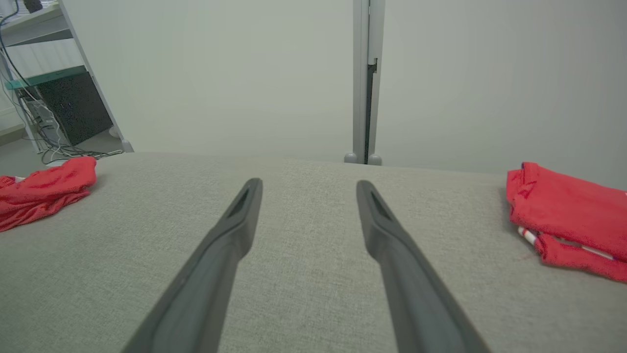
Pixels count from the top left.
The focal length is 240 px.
Between the crumpled garment near <44, 188> and the folded garment near <567, 210>, which is nearer the lens?
The folded garment.
If I'm looking through this camera, how far away is pixel <117, 149>? Measure in millimetres. A rough figure will do.
Approximately 1586mm.
Where along the depth axis is pixel <72, 83>, counting from the camera? Measure in millimetres. A rough figure will do.
Approximately 1707mm.
What is the depth value of pixel <90, 275>? Measure in millimetres. A rough figure will do.
Approximately 247mm.
Now find how far pixel <327, 103> is from the folded garment near <567, 210>. Measure in millimetres. A rough figure will do.
Approximately 528mm.
How far off is pixel <327, 103> from whoever took this picture? Measure in millimetres. A rough figure will do.
Approximately 658mm.
Quick one: pixel <165, 206> or pixel <326, 216>, which is farther out from the camera?
Pixel <165, 206>.
